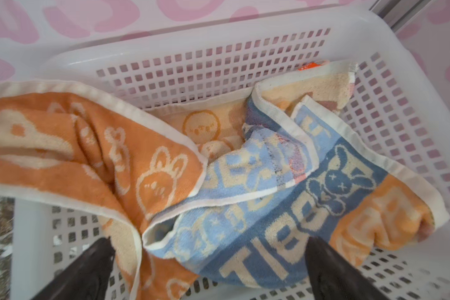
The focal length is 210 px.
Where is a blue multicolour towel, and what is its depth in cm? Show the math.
Location: (304, 183)
Edges: (243, 285), (361, 140)
Apparent size = √((361 - 243)² + (285 - 140)²) = 187 px
True size ≈ 19.9 cm
Depth = focal length × true size / apparent size = 210 × 19.9 / 187 = 22.3 cm
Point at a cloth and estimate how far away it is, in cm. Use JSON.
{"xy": [210, 119], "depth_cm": 27.1}
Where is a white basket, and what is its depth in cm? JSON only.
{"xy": [447, 275], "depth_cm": 16.9}
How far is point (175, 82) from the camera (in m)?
0.227
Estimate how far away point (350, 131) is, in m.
0.255
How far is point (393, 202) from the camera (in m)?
0.211
